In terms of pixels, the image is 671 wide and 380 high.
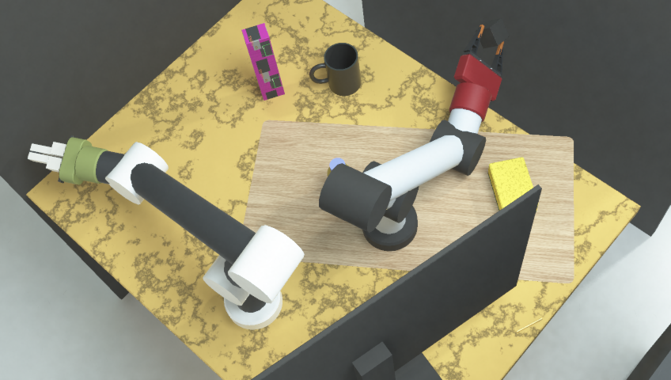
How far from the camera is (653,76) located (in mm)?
1744

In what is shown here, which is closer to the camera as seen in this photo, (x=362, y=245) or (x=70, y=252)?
(x=362, y=245)

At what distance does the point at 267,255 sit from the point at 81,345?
121.7 cm

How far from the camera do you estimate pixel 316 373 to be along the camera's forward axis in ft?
3.82

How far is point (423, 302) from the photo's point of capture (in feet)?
3.96

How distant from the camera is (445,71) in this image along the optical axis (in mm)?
2350

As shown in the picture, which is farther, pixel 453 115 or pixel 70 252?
pixel 70 252

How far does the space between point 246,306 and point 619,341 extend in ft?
3.55

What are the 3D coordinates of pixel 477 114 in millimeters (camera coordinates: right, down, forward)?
(279, -148, 1625)

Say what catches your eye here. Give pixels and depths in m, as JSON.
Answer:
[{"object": "mug", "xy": [343, 77], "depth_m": 1.710}]

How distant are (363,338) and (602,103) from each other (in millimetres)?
1052

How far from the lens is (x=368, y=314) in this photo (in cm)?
110.1

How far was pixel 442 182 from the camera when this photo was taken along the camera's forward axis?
65.03 inches

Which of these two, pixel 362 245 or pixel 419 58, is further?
pixel 419 58

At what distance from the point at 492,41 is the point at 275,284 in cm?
75.0

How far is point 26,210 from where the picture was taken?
96.69 inches

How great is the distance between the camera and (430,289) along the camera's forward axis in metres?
1.18

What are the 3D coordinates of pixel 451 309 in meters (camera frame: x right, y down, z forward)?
(0.185, 0.190, 1.325)
